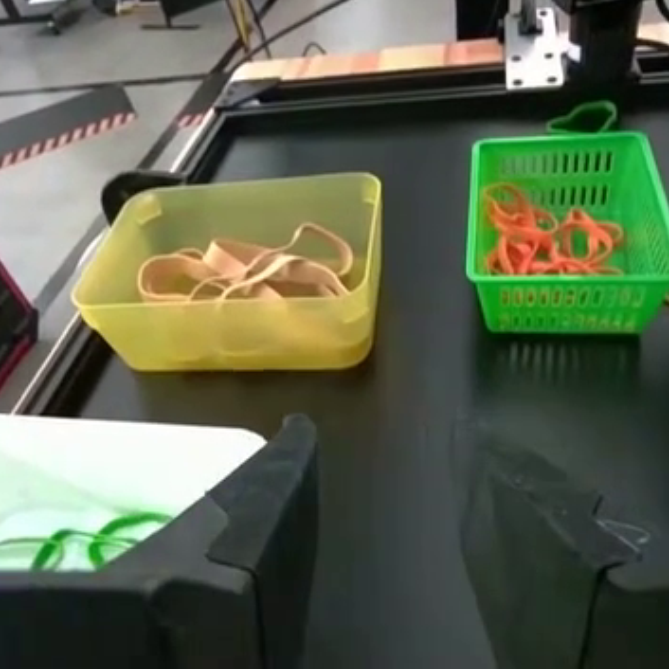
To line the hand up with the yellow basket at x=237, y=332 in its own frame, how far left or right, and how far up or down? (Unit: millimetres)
It's 66 mm to the left and 69 mm down in the gripper's frame.
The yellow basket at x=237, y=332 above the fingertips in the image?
Yes.
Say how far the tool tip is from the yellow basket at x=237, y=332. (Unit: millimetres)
About 268 mm straight-line.
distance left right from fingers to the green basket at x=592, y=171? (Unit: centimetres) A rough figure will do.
17 cm to the right or so.
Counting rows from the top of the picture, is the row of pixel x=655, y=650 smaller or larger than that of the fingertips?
The row number is larger for pixel x=655, y=650.
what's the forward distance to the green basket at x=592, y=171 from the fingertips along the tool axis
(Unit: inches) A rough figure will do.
14 in forward.
